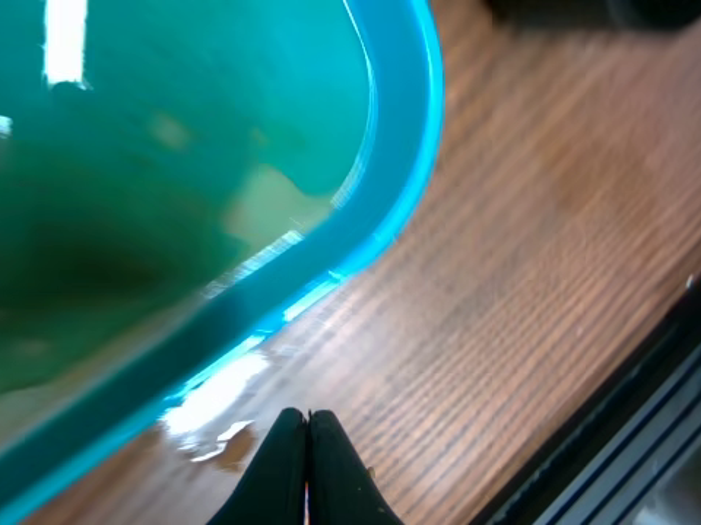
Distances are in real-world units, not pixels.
How distant is point (x=549, y=257) from point (x=120, y=244)? Answer in a sentence. -> They're about 0.155 m apart.
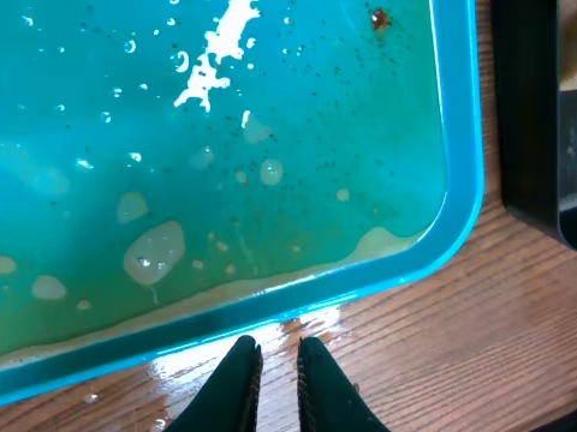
How distant is point (x=149, y=348) from point (x=6, y=316)? Answer in a sentence. -> They're about 0.067 m apart.
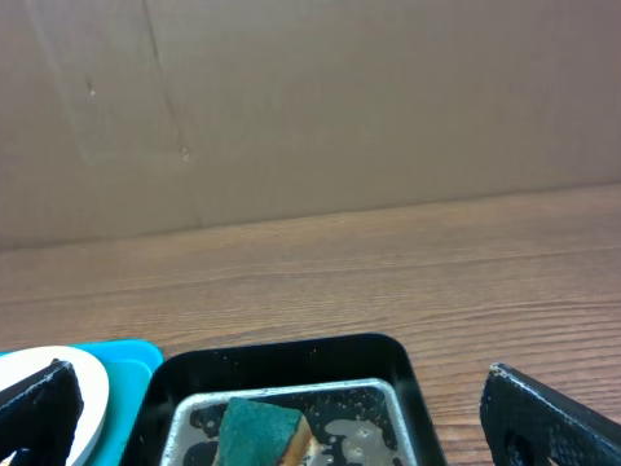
How distant is point (x=245, y=106) from point (x=75, y=423)? Answer in a sentence. -> They're about 0.502 m apart.
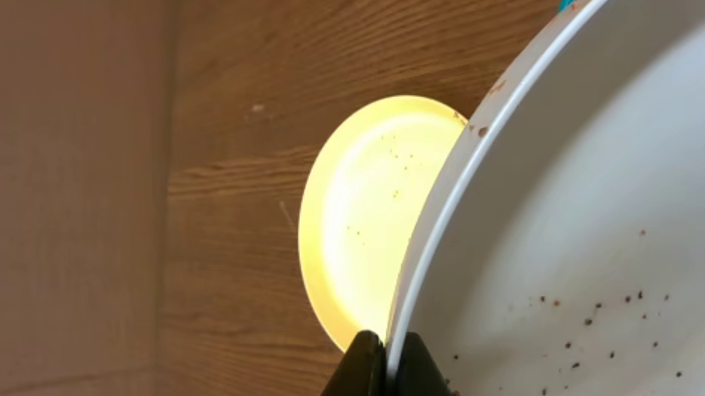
How distant is point (x=537, y=308) from point (x=242, y=204)? Answer in a sentence. -> They're about 0.409 m apart.
